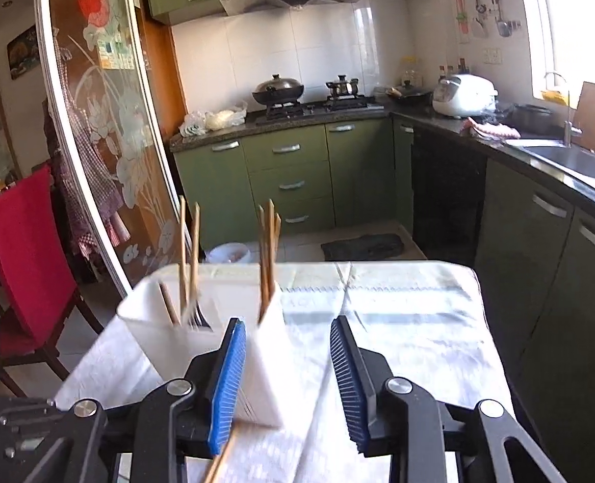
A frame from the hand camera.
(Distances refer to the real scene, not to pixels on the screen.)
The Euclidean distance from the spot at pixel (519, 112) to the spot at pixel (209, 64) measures 191.4 centimeters.
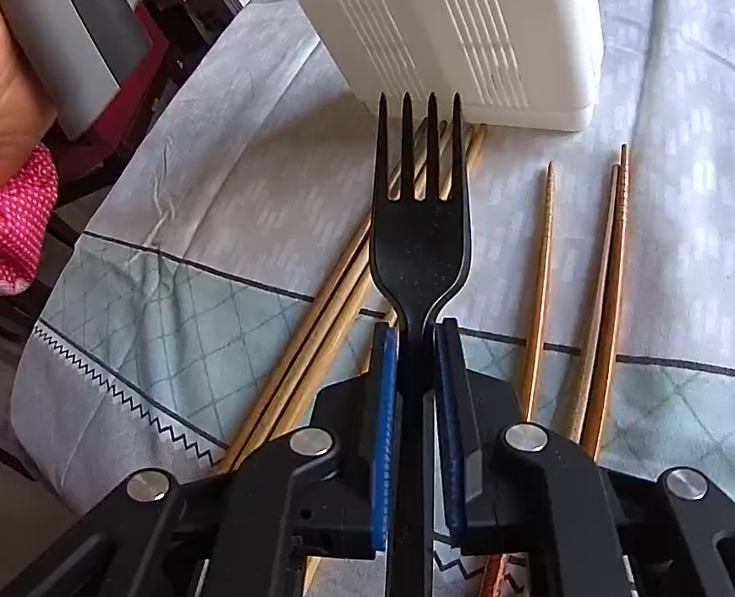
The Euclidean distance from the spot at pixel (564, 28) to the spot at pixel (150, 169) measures 32.5 centimeters.
